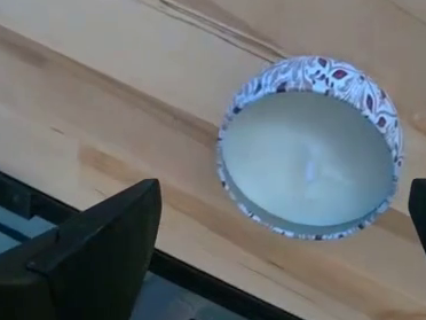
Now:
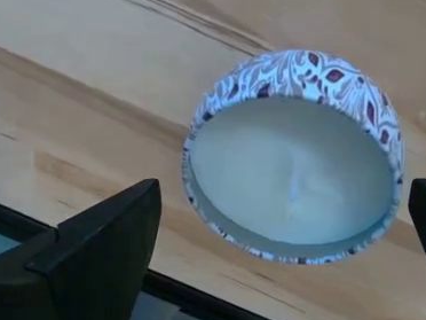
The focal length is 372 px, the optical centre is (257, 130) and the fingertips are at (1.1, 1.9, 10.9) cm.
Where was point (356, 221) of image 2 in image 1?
[363, 201]
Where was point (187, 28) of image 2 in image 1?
[219, 39]
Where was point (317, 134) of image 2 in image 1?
[327, 124]
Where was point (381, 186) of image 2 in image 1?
[382, 165]
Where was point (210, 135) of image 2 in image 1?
[239, 126]
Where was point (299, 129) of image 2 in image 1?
[311, 120]
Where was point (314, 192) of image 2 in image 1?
[326, 177]
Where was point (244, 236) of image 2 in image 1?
[267, 217]
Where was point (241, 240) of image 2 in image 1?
[265, 220]
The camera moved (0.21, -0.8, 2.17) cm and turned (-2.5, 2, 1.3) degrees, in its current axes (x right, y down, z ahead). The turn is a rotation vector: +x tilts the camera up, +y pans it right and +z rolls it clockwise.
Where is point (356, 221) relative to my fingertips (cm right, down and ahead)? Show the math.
Match in image 1: (363, 201)
Lens distortion: small
Corrected for the turn = (363, 201) rotated by (2.5, -2, -1.3) degrees = (350, 181)
Shift in y = 181 − 221 = -40 px
Pixels from centre = 181 − 130 = 51 px
Depth = (focal length × move down − pixels from centre × move ahead) / shift = (372 × (-0.8) − 51 × 2.17) / (-40) = (-297.6 − 110.67) / (-40) = -408.27 / (-40) = 10.2 cm
Right of the camera = (x − centre x) × depth / focal length = (356 − 257) × 10.2 / 372 = 2.7 cm
Down from the camera = (y − centre y) × depth / focal length = (221 − 130) × 10.2 / 372 = 2.5 cm
Offset = (right, down, depth) − fingertips = (2.7, 2.5, 10.2) − (1.1, 1.9, 10.9) = (1.6, 0.6, -0.7) cm
Between the fingers? yes
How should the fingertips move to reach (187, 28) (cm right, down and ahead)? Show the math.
Match in image 1: (219, 39)
Lens distortion: small
Corrected for the turn = (219, 39) rotated by (2.5, -2, -1.3) degrees = (203, 22)
Shift in x = 203 − 187 = 16 px
Pixels from centre = 203 − 257 = -54 px
Depth = (focal length × move right − pixels from centre × move ahead) / shift = (372 × 0.21 − (-54) × 2.17) / 16 = (78.12 − (-117.18)) / 16 = 195.3 / 16 = 12.2 cm
Right of the camera = (x − centre x) × depth / focal length = (187 − 257) × 12.2 / 372 = -2.3 cm
Down from the camera = (y − centre y) × depth / focal length = (28 − 130) × 12.2 / 372 = -3.3 cm
Offset = (right, down, depth) − fingertips = (-2.3, -3.3, 12.2) − (1.1, 1.9, 10.9) = (-3.4, -5.2, 1.3) cm
Between the fingers? no
